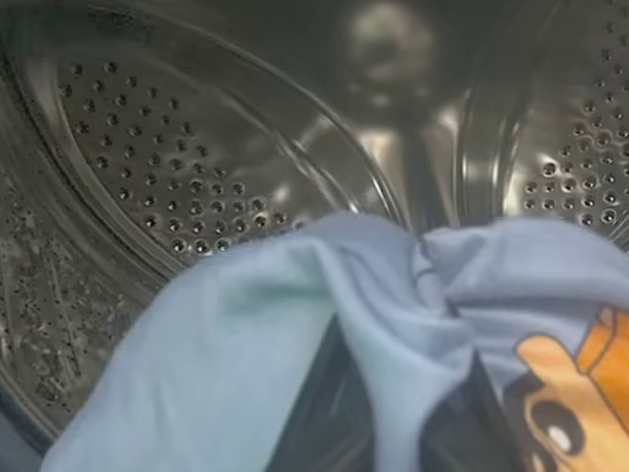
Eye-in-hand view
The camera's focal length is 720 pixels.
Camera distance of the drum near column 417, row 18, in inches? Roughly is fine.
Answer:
16 inches or so.
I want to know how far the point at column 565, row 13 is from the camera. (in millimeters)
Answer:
Around 415 millimeters.
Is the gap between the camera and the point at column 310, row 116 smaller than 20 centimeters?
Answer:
No
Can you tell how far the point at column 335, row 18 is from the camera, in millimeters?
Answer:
416 millimeters or so.
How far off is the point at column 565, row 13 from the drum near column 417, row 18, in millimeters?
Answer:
Looks like 91 millimeters.
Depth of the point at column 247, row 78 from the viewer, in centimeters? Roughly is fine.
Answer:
Roughly 44 centimeters from the viewpoint.
